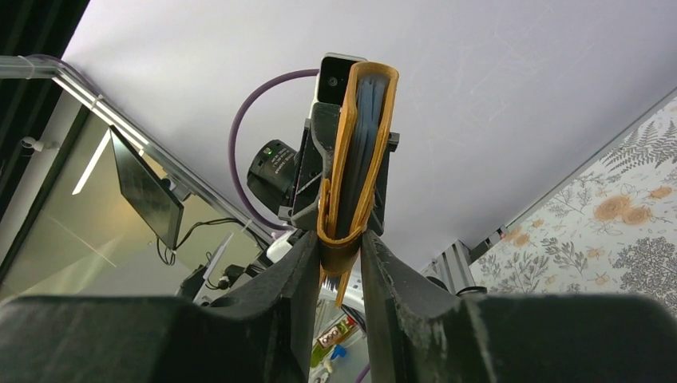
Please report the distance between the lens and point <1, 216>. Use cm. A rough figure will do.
approximately 277 centimetres
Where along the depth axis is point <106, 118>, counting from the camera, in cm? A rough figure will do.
approximately 76 centimetres
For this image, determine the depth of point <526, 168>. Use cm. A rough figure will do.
approximately 68 centimetres
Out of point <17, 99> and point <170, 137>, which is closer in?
point <170, 137>
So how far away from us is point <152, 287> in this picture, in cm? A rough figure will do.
approximately 262 centimetres
